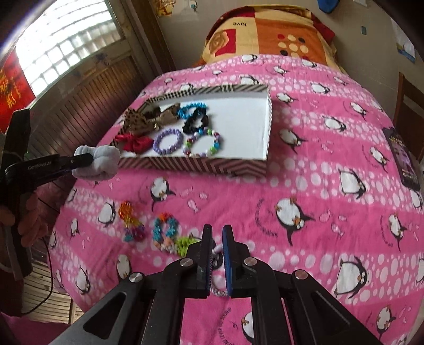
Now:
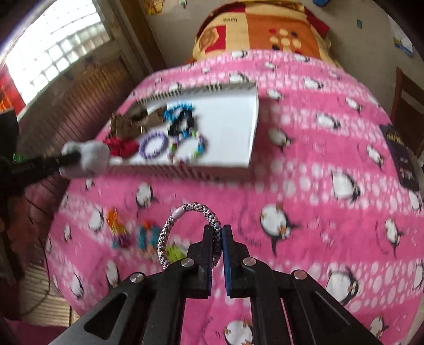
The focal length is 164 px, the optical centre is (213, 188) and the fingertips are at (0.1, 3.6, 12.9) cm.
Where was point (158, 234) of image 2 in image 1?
[174, 226]
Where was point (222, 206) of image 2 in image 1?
[240, 199]
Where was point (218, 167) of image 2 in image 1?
[234, 163]
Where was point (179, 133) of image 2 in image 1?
[194, 131]
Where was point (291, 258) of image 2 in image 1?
[306, 247]
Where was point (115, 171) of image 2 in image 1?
[128, 165]
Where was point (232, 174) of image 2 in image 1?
[248, 169]
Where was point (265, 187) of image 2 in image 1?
[280, 182]
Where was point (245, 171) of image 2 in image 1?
[261, 166]
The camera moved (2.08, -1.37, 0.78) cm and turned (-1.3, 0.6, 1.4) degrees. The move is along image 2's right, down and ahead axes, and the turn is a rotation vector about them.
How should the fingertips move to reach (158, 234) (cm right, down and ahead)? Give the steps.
Match in image 1: (174, 226)
Lens distortion: too large to triangulate
Depth by eye ~ 19.9 cm
Right of the camera ~ -7.2 cm
Down from the camera ~ 6.0 cm
Offset = (right, down, depth) - fingertips = (-7.2, 6.0, 19.9) - (0.1, 3.6, 12.9) = (-7.3, 2.4, 7.0) cm
Is that point where the fingertips would close? no
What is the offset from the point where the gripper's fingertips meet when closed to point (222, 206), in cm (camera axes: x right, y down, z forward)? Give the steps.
Match in image 1: (240, 199)
Lens distortion: small
Corrected for the turn = (240, 199) rotated by (1.3, -0.6, -1.4) degrees = (238, 195)
Disparity in x = 238 - 222 = 16 px
Pixels from centre = 238 - 213 = 25 px
Depth = (focal length * move right - pixels from centre * move ahead) / disparity = (164 * 2.08 - 25 * 0.78) / 16 = (341.12 - 19.5) / 16 = 321.62 / 16 = 20.1 cm
Right of the camera = (x - centre x) * depth / focal length = (222 - 213) * 20.1 / 164 = 1.1 cm
Down from the camera = (y - centre y) * depth / focal length = (206 - 188) * 20.1 / 164 = 2.2 cm
Offset = (right, down, depth) - fingertips = (1.1, 2.2, 20.1) - (0.1, 3.6, 12.9) = (1.0, -1.4, 7.2) cm
Is that point where the fingertips would close? no
